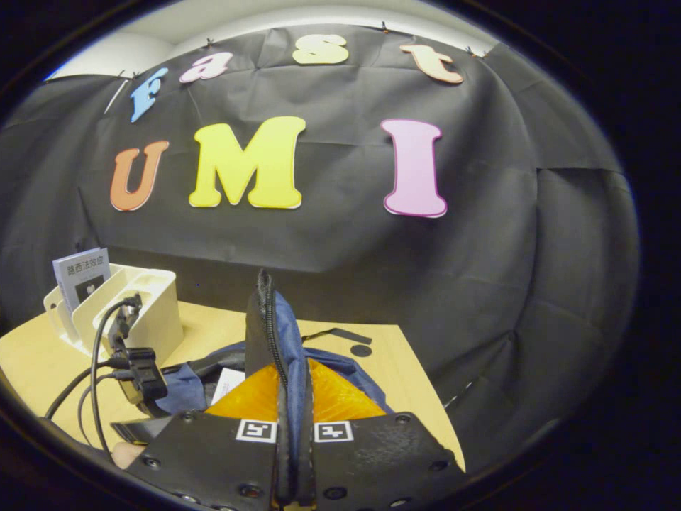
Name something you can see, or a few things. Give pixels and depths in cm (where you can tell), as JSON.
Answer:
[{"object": "schoolbag", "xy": [275, 333], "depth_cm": 12.9}, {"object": "bookshelf", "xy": [147, 314], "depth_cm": 29.5}, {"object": "white book", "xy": [226, 382]}, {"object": "counter", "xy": [382, 369], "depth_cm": 47.9}]

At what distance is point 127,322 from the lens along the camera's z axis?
236mm

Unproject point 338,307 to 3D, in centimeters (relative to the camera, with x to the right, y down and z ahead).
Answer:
(-0.2, 16.7, 65.6)

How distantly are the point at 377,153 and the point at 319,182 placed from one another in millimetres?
176

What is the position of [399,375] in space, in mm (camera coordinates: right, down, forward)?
(150, 301, 460)

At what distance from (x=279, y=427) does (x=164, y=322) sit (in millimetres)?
460

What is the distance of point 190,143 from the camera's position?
56.8cm

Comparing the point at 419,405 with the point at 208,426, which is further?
the point at 419,405

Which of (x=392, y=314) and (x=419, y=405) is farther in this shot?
(x=392, y=314)

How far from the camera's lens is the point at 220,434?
0.149 feet

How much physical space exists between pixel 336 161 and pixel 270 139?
0.20 metres

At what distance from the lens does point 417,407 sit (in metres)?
0.35

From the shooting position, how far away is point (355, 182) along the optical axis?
1.880 feet

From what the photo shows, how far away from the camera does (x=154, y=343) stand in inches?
12.34

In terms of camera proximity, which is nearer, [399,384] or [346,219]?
[399,384]

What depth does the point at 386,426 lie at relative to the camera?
0.06m

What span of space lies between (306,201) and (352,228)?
0.14 metres

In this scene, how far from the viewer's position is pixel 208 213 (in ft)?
2.00
